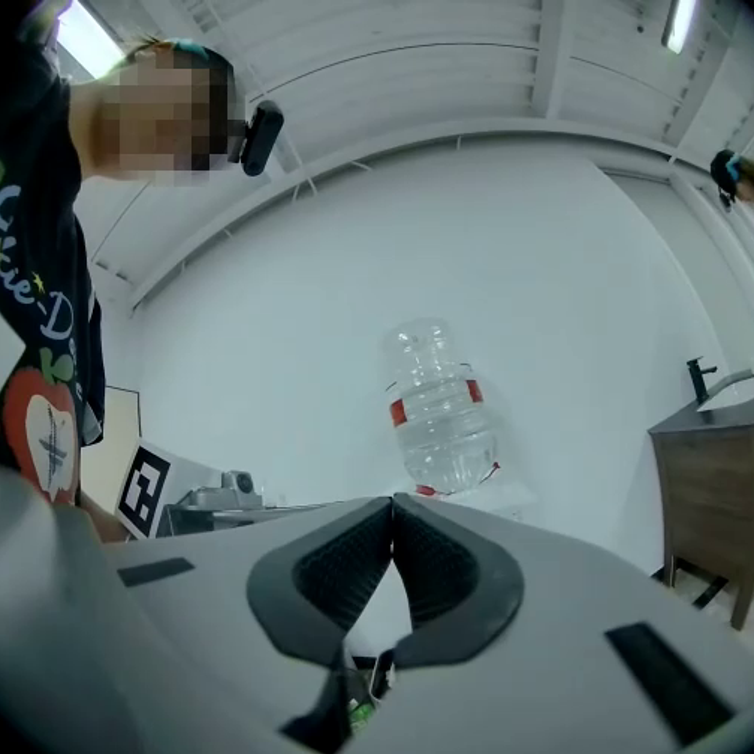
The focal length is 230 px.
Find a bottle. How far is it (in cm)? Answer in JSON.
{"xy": [440, 416], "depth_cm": 50.9}
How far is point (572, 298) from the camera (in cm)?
78.3
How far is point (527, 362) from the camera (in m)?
0.771
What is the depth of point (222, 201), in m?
1.142
